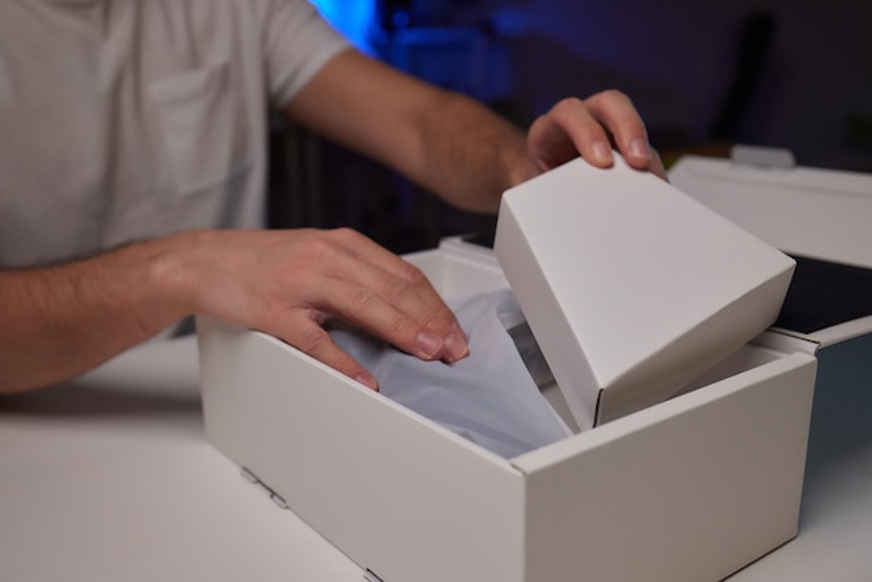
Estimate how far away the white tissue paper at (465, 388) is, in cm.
44.9
